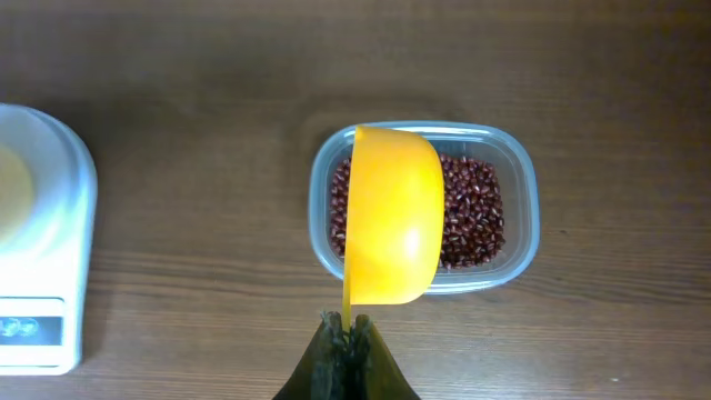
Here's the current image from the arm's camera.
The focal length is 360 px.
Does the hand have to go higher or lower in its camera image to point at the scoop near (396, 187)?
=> up
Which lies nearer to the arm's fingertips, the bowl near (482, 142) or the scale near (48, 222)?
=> the bowl
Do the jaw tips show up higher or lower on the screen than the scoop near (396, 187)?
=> lower
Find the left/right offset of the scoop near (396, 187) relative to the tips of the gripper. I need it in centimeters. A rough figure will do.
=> right 1 centimeter
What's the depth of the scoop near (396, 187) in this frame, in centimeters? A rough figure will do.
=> about 10 centimeters
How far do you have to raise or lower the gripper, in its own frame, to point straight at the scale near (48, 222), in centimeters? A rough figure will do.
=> down 6 centimeters
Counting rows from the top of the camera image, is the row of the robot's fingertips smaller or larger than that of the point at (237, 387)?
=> smaller
